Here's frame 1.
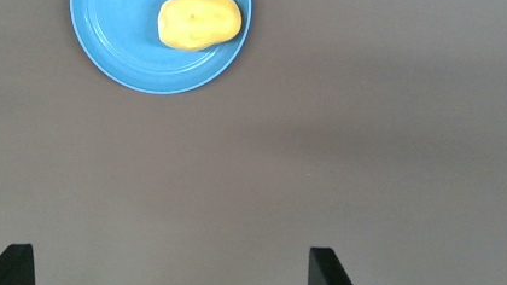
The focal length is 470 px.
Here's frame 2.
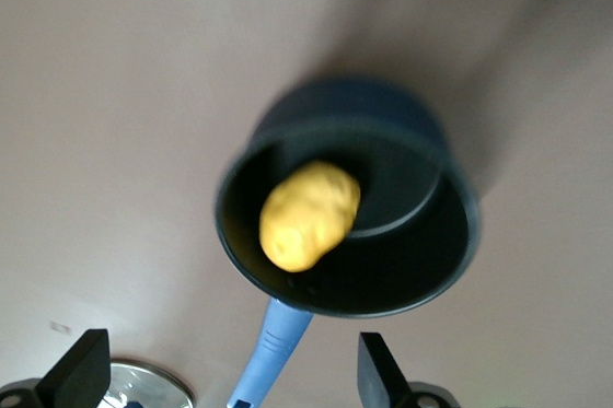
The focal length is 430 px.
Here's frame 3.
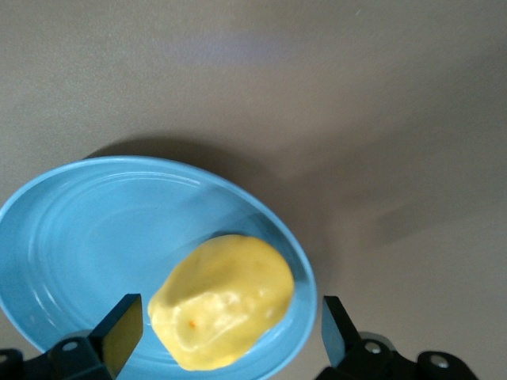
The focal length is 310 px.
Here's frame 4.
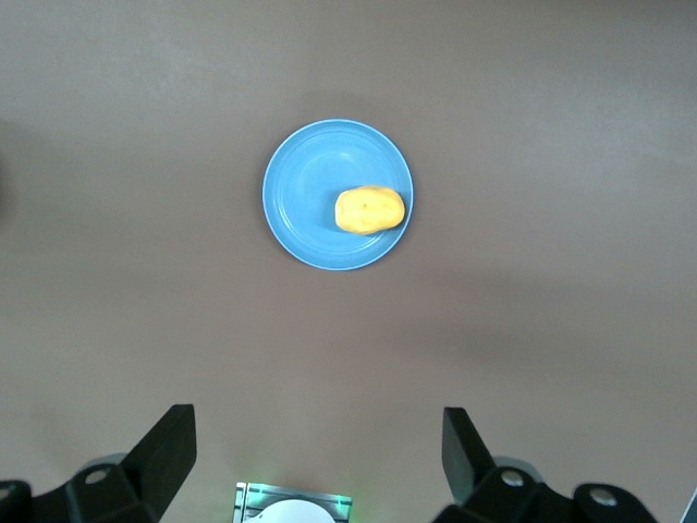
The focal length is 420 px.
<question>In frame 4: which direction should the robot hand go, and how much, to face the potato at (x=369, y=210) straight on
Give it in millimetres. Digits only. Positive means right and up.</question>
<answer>38, 82</answer>
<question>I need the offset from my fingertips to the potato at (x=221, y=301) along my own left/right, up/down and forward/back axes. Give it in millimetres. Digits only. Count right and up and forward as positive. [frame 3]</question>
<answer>-7, 4, -6</answer>
